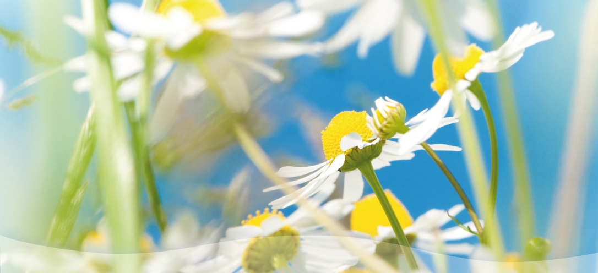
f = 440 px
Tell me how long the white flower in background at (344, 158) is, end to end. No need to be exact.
~3cm
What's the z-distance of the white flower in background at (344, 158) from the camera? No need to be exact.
~5cm
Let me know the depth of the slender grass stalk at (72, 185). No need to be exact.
~5cm
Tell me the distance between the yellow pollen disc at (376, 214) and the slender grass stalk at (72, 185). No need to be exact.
~4cm
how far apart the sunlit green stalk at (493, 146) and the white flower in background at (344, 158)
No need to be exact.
~2cm
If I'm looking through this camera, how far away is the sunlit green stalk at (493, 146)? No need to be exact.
~5cm
